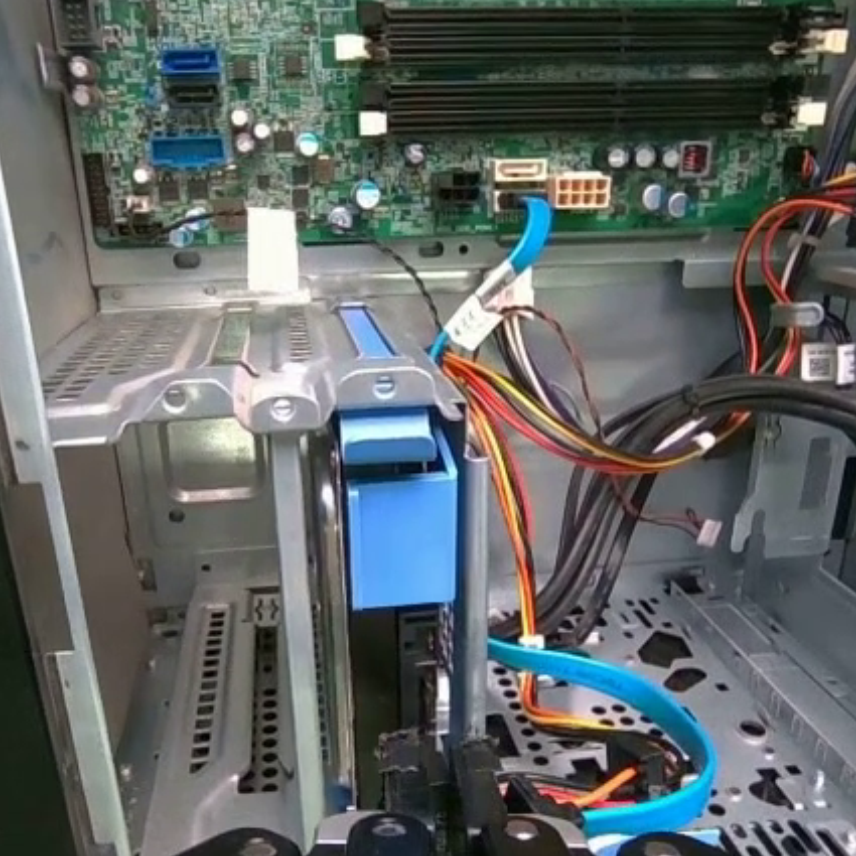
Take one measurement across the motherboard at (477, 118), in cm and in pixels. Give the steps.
Real span: about 24.2 cm
Edge pixels: (71, 118), (820, 118)
Span in pixels = 820 - 71 = 749 px
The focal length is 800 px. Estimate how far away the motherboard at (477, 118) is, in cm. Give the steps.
Depth = focal length * real span / span in pixels = 800 * 24.2 / 749 = 25.8 cm
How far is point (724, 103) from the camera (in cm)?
26.8
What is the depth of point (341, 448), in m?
0.144
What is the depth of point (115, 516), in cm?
28.9
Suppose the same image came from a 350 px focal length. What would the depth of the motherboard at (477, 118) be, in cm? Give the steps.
Depth = focal length * real span / span in pixels = 350 * 24.2 / 749 = 11.3 cm
